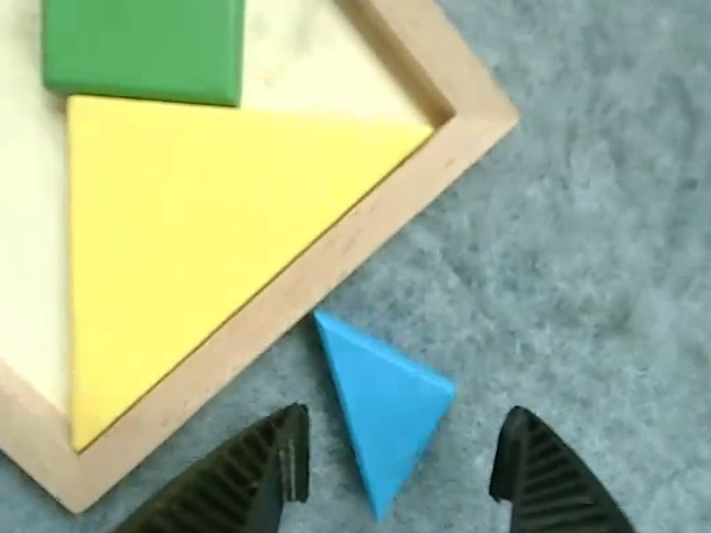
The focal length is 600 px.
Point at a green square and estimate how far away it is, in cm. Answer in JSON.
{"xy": [127, 43], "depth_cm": 10.7}
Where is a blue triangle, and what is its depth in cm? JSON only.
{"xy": [394, 399], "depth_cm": 12.5}
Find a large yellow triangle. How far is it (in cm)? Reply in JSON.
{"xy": [195, 201], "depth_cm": 11.4}
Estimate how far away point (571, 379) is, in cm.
13.8
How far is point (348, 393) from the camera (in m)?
0.12
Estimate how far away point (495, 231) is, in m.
0.13
